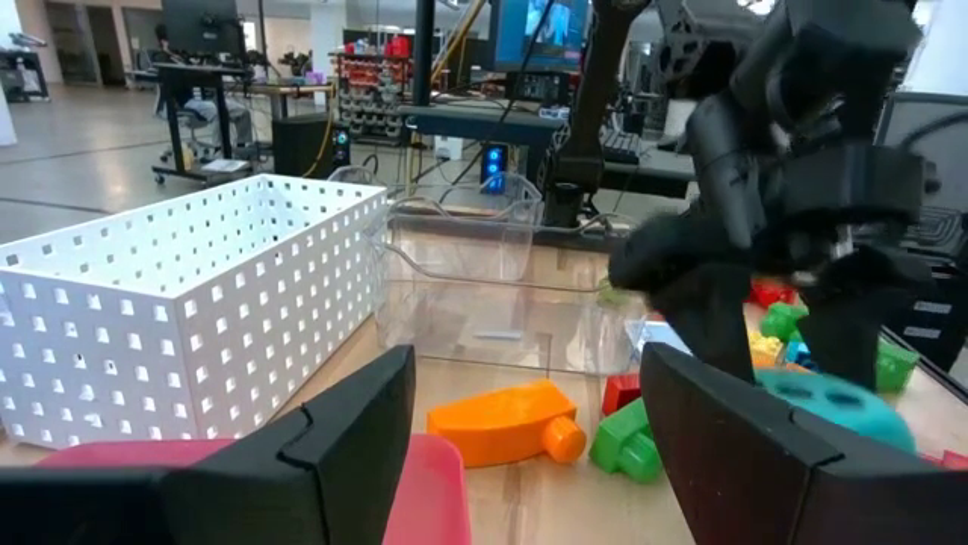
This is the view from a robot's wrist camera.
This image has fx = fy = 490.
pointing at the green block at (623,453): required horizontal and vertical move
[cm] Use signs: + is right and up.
7.6, -15.6

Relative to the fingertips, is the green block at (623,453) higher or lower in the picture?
lower

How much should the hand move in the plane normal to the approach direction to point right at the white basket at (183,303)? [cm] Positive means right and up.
-16.8, -4.3

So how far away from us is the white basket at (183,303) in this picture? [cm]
25.1

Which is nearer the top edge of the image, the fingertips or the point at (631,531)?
the fingertips

